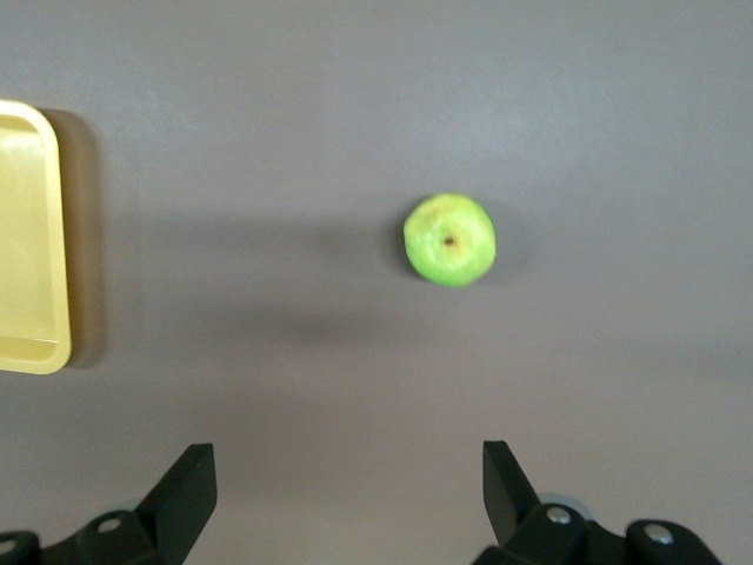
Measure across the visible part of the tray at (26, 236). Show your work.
True span ≈ 25.4 cm
Edge pixels: (35, 110), (35, 371)
Span in the image = 371 − 110 = 261 px
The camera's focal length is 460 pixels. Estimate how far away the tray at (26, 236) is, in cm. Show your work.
Distance from the camera = focal length × true span / span in the image = 460 × 25.4 / 261 = 44.8 cm
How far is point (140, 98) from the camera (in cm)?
41.7
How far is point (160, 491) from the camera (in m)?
0.118
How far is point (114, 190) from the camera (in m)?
0.439
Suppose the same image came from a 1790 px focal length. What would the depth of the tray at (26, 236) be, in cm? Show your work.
Distance from the camera = focal length × true span / span in the image = 1790 × 25.4 / 261 = 174.2 cm
